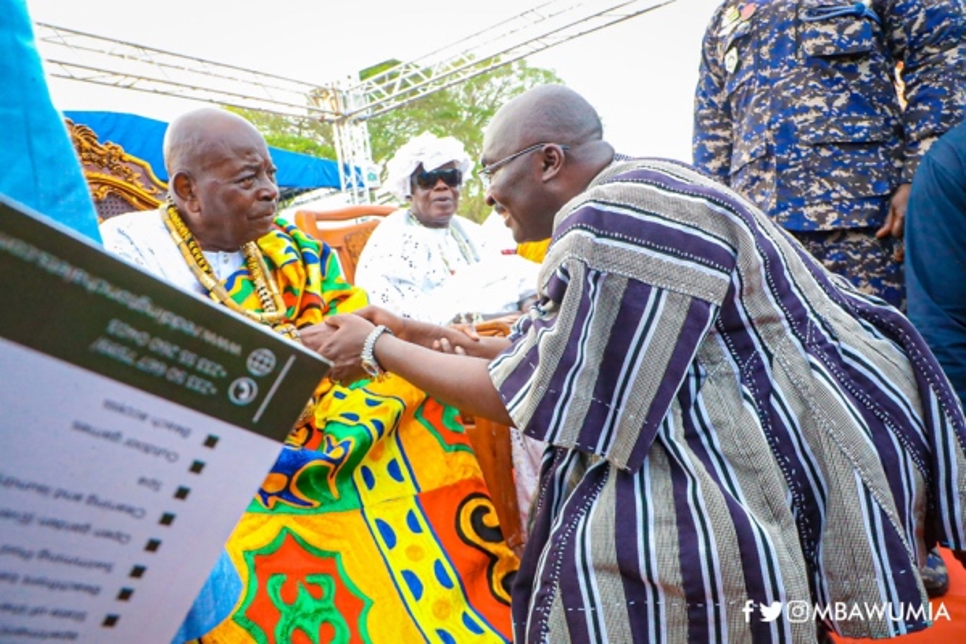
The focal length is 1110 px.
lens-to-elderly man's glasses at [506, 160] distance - 1.75 m
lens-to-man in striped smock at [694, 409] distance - 1.57 m
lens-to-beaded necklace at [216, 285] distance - 2.03 m
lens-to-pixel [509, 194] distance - 1.77 m
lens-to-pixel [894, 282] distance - 2.33 m
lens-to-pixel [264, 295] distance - 2.08 m
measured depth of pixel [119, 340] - 1.06 m
